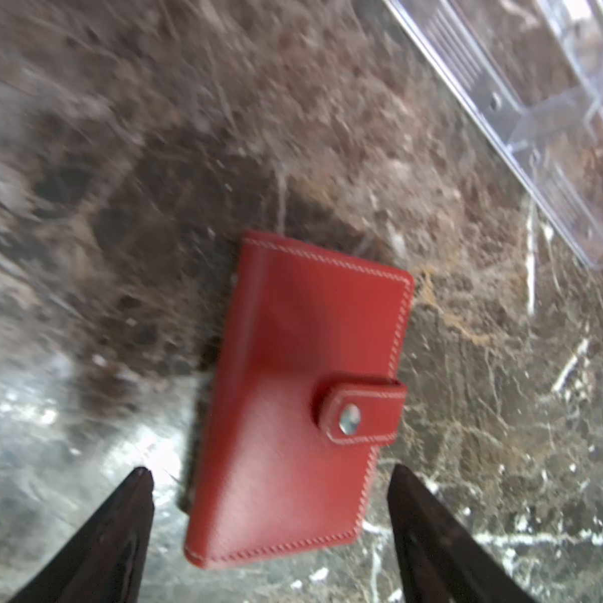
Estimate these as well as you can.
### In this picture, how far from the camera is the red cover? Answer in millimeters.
113 mm

